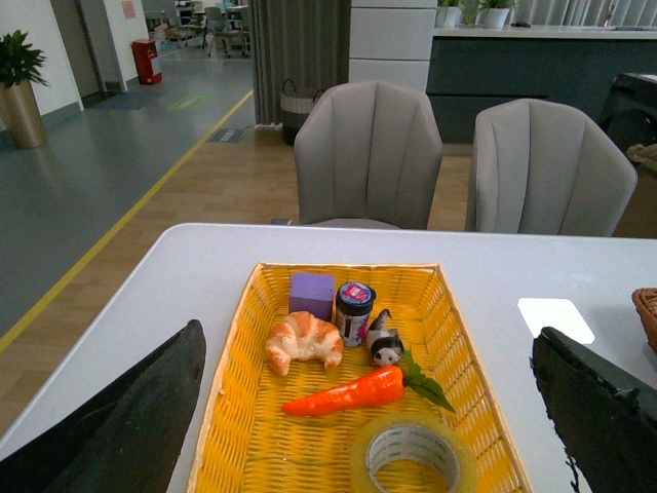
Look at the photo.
- Measure the gap from the fingertips to the croissant toy.
- 41.9 cm
